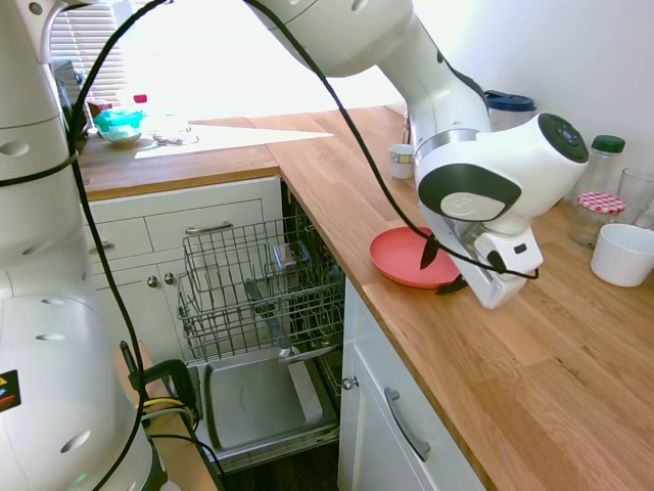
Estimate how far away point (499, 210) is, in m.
0.438
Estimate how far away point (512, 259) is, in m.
0.501
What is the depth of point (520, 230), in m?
0.493
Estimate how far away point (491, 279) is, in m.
0.550
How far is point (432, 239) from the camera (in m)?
0.649
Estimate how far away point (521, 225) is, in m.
0.485
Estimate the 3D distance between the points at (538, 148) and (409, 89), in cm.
15.7
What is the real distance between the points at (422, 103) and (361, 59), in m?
0.198
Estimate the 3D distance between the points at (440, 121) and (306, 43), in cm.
21.4
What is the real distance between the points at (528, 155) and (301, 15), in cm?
26.8
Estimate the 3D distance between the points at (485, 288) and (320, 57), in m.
0.405
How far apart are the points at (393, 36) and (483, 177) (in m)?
0.181
